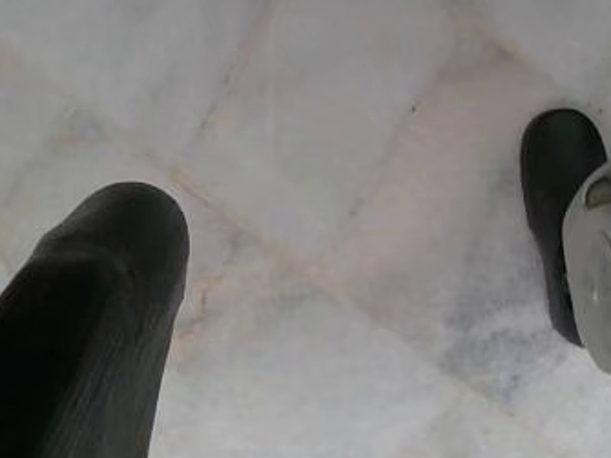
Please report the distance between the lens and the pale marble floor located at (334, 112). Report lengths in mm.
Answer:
about 582 millimetres
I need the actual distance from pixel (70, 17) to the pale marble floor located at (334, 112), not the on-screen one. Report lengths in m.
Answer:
about 0.224 metres
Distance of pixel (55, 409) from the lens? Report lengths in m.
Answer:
about 0.065 metres
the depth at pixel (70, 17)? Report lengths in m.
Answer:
about 0.601 metres
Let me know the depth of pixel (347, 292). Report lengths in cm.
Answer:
about 60.4 centimetres
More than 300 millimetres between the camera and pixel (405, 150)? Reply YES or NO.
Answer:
YES
